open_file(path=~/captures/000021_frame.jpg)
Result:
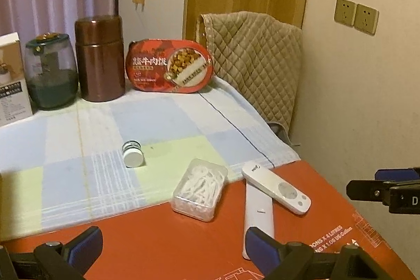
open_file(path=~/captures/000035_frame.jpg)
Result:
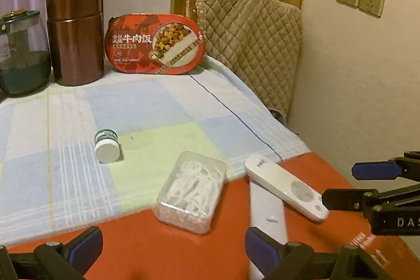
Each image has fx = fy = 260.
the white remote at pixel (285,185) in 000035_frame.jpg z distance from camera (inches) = 11.0
